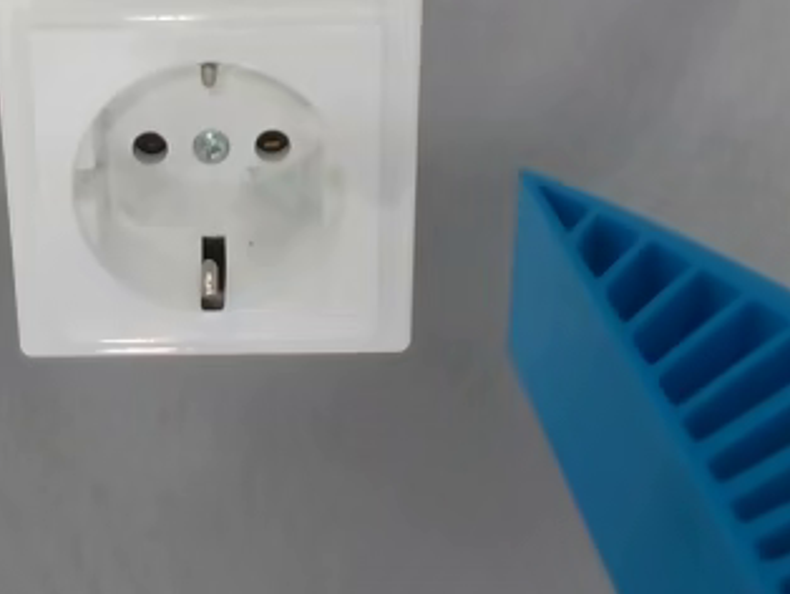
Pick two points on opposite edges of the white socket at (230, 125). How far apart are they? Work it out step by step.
True span ≈ 5.9 cm
Edges: (2, 129), (415, 123)
Span in the image = sqrt((415 - 2)^2 + (129 - 123)^2) = 413 px
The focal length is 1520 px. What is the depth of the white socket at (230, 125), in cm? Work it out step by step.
Depth = focal length * true span / span in the image = 1520 * 5.9 / 413 = 21.7 cm
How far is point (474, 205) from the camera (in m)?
0.276
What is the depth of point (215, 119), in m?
0.232
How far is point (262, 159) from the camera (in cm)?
23.7
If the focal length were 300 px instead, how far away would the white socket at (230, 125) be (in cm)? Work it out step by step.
Depth = focal length * true span / span in the image = 300 * 5.9 / 413 = 4.3 cm
